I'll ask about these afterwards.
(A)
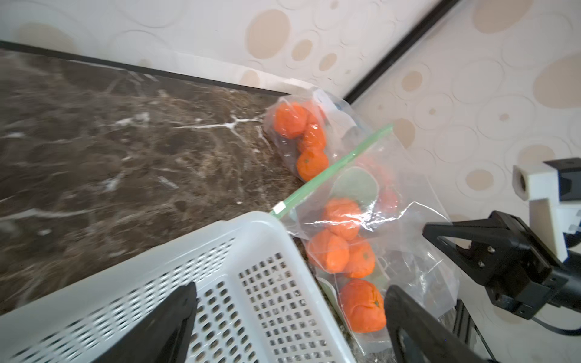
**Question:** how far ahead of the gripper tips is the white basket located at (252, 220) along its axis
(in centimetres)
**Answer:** Something like 10.8cm.

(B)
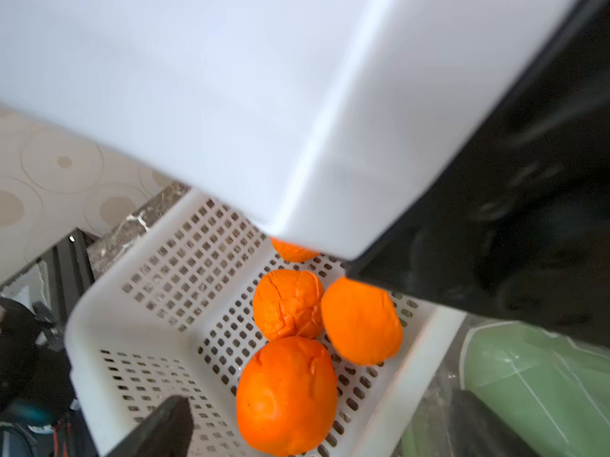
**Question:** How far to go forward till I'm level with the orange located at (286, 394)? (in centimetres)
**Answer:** The orange located at (286, 394): 7.4cm.

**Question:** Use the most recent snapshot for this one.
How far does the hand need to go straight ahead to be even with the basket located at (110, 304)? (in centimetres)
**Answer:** Approx. 14.9cm.

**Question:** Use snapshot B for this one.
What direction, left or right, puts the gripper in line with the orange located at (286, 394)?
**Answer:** From what I can see, left.

